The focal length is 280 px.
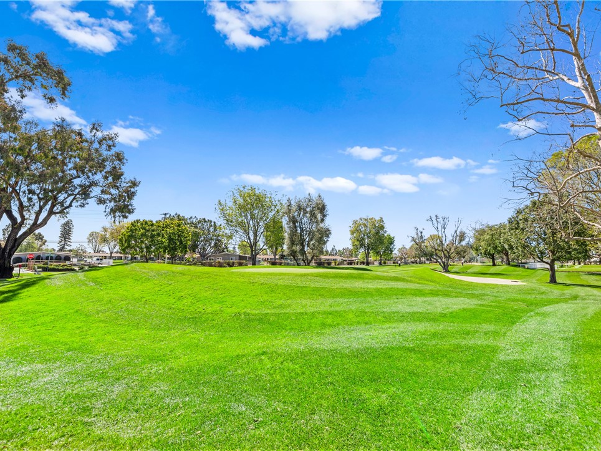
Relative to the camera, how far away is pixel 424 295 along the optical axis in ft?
44.5

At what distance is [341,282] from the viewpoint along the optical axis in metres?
16.1

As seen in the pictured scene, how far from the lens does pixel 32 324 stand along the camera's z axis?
348 inches

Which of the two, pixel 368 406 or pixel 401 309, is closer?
pixel 368 406

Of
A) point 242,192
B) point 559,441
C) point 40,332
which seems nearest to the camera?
point 559,441

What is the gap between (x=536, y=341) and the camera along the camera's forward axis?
688cm

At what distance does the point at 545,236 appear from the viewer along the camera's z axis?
85.2 feet

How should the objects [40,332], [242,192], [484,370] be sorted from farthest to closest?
[242,192] > [40,332] > [484,370]

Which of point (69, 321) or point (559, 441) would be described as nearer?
point (559, 441)

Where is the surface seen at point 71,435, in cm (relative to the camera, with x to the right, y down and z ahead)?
(-285, 262, 341)

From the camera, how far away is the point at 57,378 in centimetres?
489

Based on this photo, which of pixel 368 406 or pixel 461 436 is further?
pixel 368 406

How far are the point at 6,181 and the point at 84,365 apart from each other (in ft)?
79.4

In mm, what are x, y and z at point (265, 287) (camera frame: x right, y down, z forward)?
(-1738, 3048, 13574)

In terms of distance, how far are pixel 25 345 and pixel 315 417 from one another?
7.65 meters

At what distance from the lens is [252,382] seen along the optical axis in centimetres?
480

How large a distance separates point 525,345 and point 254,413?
6525 millimetres

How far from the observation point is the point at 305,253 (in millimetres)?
47223

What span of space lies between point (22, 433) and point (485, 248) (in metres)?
66.9

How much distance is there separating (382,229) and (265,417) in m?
78.5

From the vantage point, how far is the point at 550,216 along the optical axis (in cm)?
1484

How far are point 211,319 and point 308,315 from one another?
10.6ft

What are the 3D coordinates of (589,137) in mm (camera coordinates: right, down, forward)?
(16029, -4861, 15519)
